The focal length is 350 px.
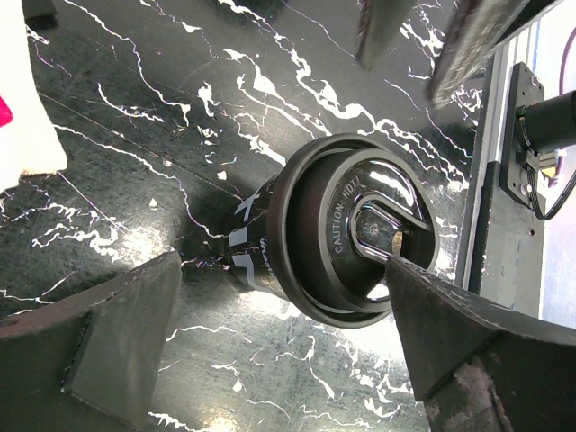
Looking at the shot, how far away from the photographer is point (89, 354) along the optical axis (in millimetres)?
80

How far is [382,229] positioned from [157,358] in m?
0.102

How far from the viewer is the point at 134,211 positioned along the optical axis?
204 mm

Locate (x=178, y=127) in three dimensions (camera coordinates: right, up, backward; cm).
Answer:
(-7.1, 5.9, -22.4)

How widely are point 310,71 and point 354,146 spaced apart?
152mm

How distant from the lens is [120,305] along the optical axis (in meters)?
0.094

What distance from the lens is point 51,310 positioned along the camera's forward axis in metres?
0.085

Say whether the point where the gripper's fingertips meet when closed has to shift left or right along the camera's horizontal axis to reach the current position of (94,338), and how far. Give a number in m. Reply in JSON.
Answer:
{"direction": "left", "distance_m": 0.044}

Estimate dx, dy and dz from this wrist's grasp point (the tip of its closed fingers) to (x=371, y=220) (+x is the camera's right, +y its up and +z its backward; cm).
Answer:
(3.7, 1.9, -0.1)

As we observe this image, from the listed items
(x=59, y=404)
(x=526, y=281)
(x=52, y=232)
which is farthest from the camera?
(x=526, y=281)

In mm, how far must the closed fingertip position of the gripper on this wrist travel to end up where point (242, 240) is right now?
40

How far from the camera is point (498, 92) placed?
451mm

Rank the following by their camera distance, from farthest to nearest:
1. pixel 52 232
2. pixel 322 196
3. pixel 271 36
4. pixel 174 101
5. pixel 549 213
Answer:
pixel 549 213
pixel 271 36
pixel 174 101
pixel 52 232
pixel 322 196

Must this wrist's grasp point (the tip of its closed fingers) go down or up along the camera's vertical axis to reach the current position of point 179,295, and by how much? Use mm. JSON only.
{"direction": "down", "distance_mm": 27}

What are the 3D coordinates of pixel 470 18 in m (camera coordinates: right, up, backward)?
(0.057, 0.063, -0.109)

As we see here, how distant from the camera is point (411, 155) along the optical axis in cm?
34.2

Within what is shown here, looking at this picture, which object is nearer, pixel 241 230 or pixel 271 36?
pixel 241 230

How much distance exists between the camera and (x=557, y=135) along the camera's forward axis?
415 millimetres

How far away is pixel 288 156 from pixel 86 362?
208 mm

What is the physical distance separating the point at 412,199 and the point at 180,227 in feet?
0.447

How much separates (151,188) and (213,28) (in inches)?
4.94

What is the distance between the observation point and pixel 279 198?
0.139 m

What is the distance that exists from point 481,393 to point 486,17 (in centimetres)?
11.1

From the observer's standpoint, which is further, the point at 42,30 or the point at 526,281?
the point at 526,281

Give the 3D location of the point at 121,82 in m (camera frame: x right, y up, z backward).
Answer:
(-0.101, 0.082, -0.209)

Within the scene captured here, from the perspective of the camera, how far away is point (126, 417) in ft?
0.325

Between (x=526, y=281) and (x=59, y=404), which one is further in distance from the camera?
(x=526, y=281)
